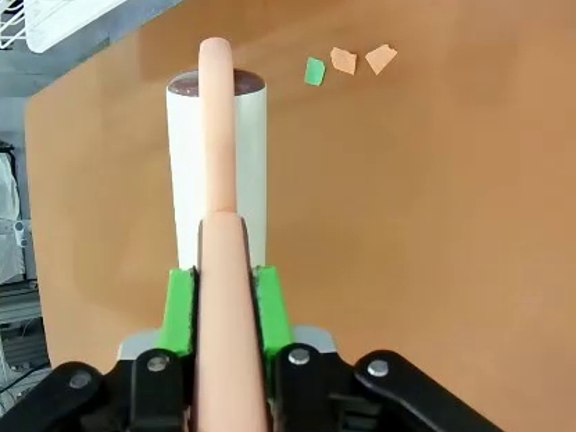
The estimated depth of pixel (535, 59) from the camera is 0.364 metres.
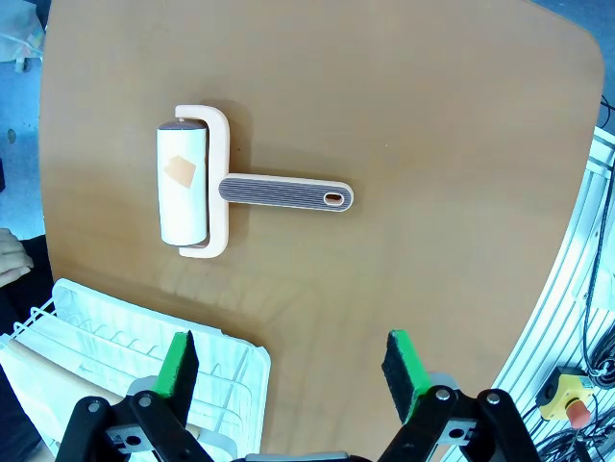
The estimated depth of pixel (278, 221) from the camera is 0.332 metres.
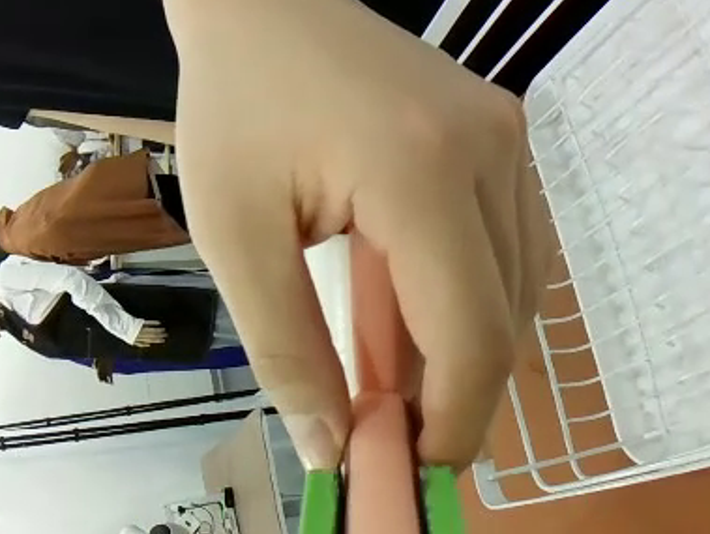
The estimated depth of pixel (334, 506) from the camera is 0.157 metres.
